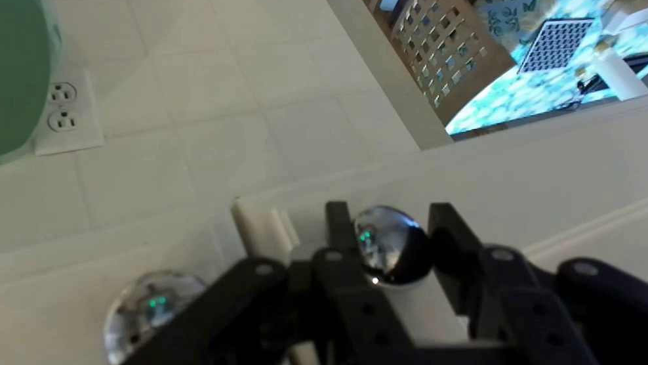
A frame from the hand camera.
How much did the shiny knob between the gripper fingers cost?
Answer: Can't tell from the photo.
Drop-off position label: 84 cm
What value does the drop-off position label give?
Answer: The drop-off position label gives 84 cm.
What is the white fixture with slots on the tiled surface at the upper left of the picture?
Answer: Outlet
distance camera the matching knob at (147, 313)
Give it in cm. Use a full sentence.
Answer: The matching knob at (147, 313) is at a depth of 12.9cm.
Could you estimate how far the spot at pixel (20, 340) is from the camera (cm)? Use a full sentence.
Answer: The distance from the camera to the spot at pixel (20, 340) is 12.8cm.
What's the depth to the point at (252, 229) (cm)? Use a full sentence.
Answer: Measured from the camera, the point at (252, 229) is 17.0cm away.
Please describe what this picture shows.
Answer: Black gripper fingers are around a shiny round knob on a white surface, with a second shiny knob to the left, a tiled surface with an electrical outlet behind, and a cluttered area with a blue and white pattern at the upper right.
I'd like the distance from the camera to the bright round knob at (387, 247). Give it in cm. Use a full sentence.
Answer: Along the camera's viewing axis, the bright round knob at (387, 247) is 16.7cm out.
